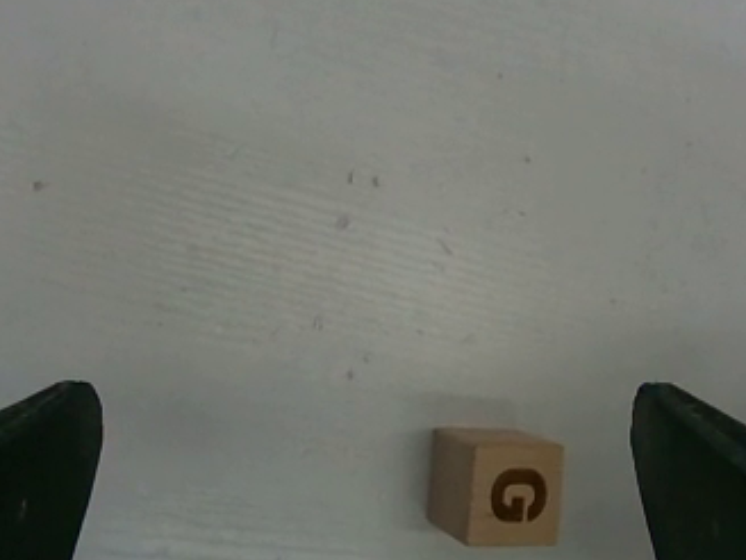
I'd like to know the width of the small pale block at pixel x=494, y=495.
(1) 0.22 meters
(2) 0.04 meters
(3) 0.12 meters
(4) 0.07 meters
(2) 0.04 meters

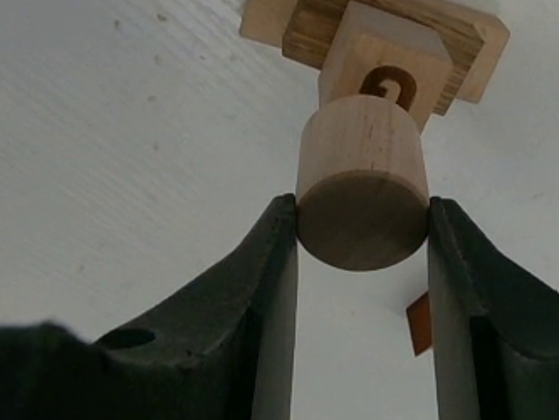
I'd like to know the width of the wooden cylinder.
0.03 meters

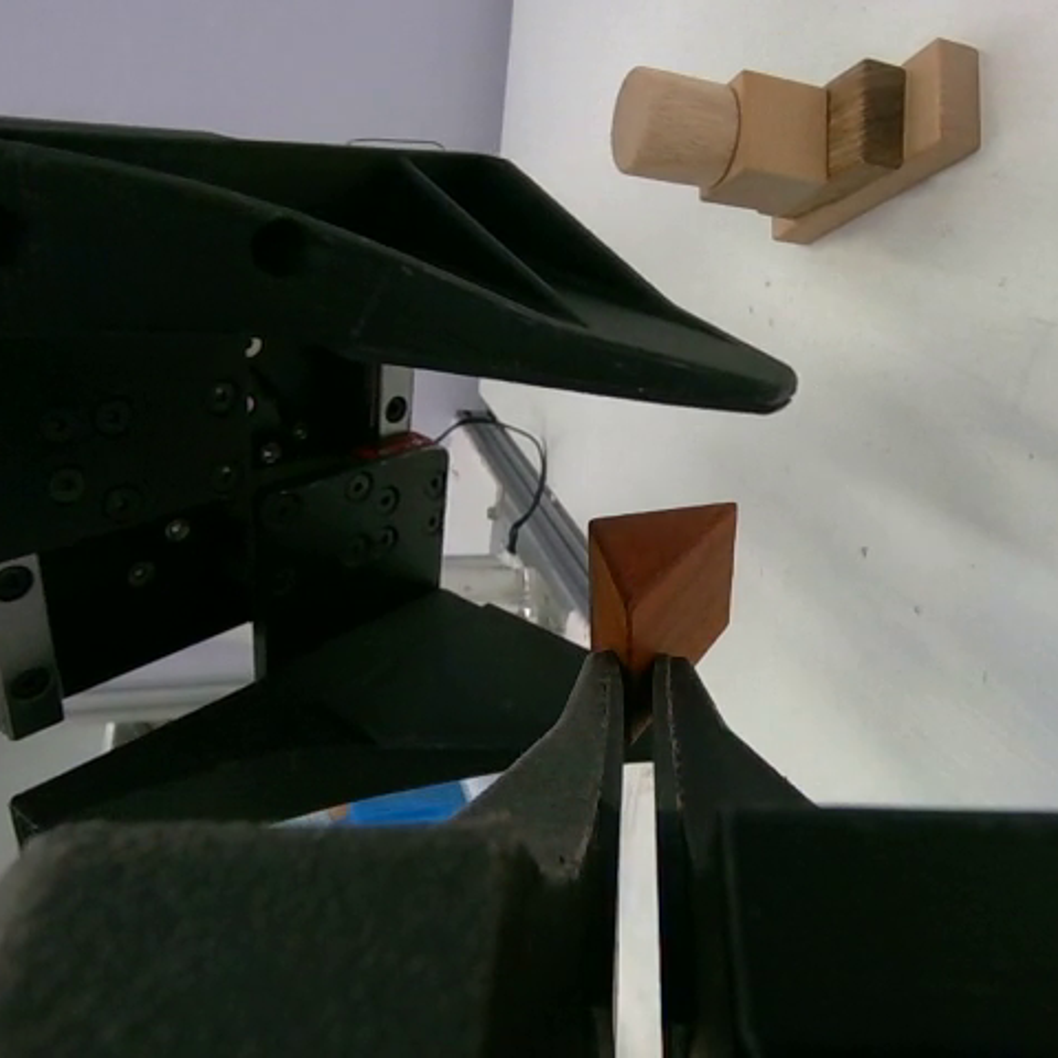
I'd like to know the width of the pale cylinder.
(1) 0.02 meters
(2) 0.04 meters
(3) 0.01 meters
(2) 0.04 meters

